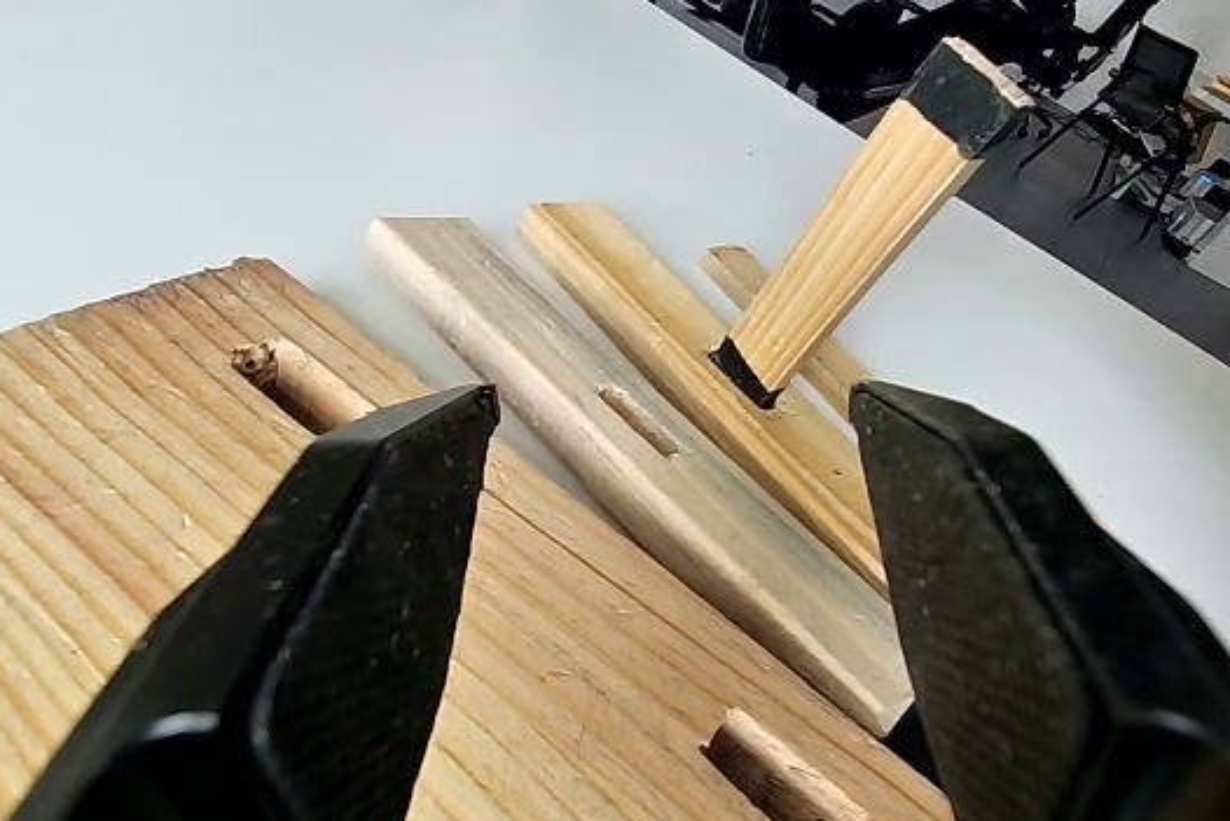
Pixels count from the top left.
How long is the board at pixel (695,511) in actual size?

21 centimetres

